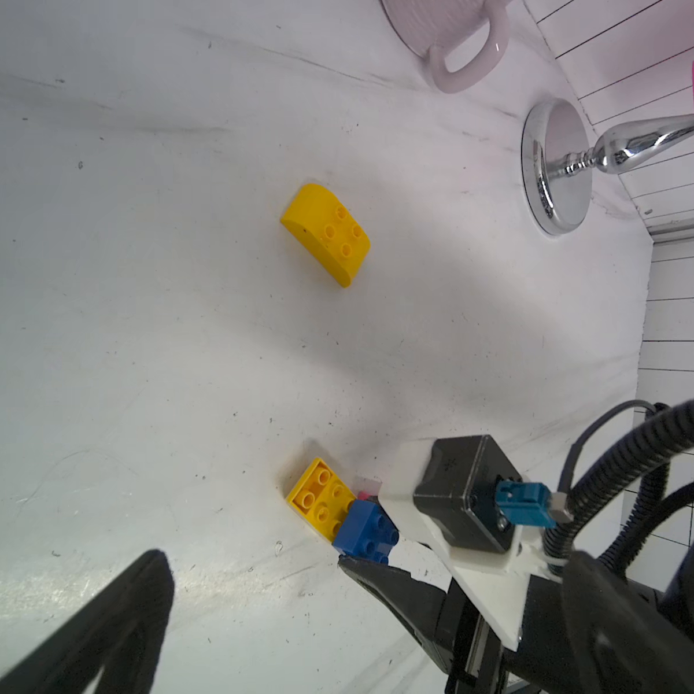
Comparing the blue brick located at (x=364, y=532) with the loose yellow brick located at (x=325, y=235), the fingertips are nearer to the blue brick.
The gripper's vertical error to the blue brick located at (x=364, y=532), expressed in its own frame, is 0.121 m down.
